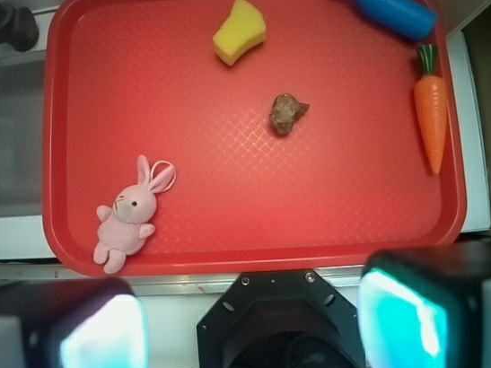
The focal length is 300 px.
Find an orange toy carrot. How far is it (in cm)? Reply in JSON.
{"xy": [430, 118], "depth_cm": 29.7}
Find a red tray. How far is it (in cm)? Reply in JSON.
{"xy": [251, 212], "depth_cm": 30.7}
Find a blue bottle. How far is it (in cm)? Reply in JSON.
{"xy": [386, 9], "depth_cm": 29.8}
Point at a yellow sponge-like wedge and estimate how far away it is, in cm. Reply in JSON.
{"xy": [239, 30], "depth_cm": 30.0}
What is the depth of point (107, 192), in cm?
30.7
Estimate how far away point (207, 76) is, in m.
0.318
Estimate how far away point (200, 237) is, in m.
0.305
